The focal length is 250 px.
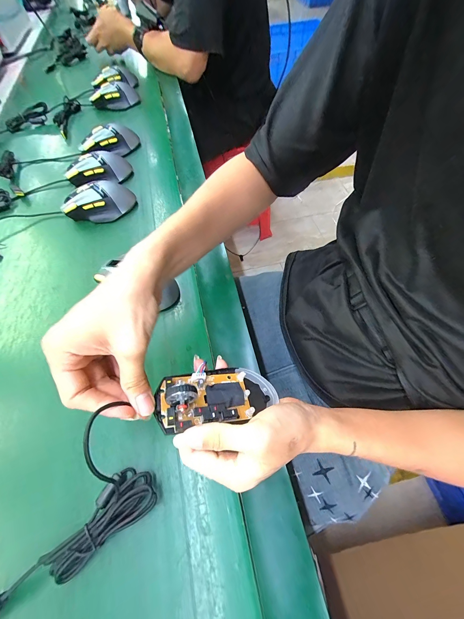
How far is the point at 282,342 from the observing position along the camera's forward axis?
40.9 cm

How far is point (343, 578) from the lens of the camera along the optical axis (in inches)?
22.00

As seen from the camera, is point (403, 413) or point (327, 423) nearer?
point (327, 423)

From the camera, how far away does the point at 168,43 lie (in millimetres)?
651

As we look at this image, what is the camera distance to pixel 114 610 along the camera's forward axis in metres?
0.205

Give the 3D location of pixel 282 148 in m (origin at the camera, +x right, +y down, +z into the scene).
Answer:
(0.056, -0.178, 0.275)

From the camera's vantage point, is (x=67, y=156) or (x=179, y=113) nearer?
(x=67, y=156)

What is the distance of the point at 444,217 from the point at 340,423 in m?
0.194

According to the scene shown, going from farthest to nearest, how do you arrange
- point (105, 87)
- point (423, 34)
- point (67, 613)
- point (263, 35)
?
point (263, 35), point (105, 87), point (67, 613), point (423, 34)

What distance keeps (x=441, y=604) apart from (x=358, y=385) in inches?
23.47

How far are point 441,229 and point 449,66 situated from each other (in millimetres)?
110

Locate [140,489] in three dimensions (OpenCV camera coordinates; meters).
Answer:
(-0.082, 0.161, 0.223)

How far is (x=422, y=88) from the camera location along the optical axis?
0.183 meters

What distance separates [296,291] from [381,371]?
0.494 ft

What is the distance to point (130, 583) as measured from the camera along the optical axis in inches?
8.36

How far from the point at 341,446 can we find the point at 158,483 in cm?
17.6

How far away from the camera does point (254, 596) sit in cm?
20.3

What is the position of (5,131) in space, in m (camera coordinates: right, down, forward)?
(-0.506, -0.398, 0.557)

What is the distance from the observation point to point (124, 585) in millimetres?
212

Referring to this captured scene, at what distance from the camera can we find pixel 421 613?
1.607ft

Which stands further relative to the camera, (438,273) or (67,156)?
(67,156)

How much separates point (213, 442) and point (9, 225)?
1.589ft

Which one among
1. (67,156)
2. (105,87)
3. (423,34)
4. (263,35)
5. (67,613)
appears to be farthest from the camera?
(263,35)
